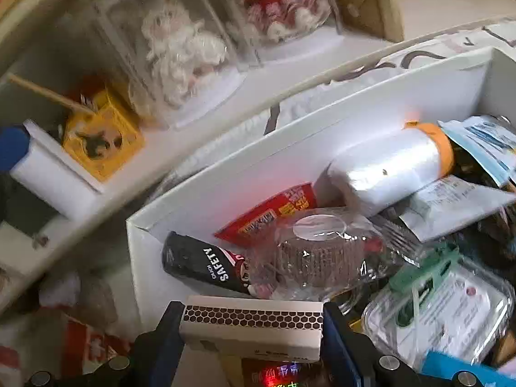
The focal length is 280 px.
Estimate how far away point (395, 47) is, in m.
0.290
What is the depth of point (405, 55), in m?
0.282
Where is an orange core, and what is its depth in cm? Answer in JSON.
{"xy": [388, 159], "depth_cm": 15.2}
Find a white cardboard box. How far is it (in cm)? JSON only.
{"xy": [388, 105], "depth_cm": 14.9}
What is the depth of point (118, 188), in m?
0.351
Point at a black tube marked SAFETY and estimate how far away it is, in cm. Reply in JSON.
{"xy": [201, 265], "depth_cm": 16.6}
